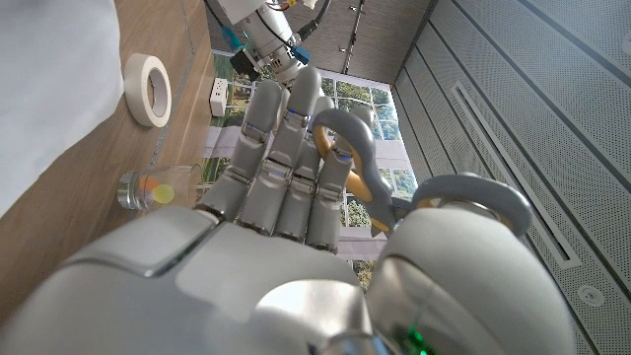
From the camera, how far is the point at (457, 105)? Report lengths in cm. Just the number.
158.0
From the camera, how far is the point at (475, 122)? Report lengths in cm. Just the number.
143.8
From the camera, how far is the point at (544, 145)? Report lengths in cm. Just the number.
107.7
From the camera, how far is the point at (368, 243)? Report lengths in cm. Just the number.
71.1
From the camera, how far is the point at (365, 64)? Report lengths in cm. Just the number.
213.1
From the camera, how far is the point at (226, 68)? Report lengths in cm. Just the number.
102.5
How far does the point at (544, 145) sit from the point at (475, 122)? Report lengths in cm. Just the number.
42.0
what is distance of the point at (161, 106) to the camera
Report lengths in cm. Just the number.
44.5
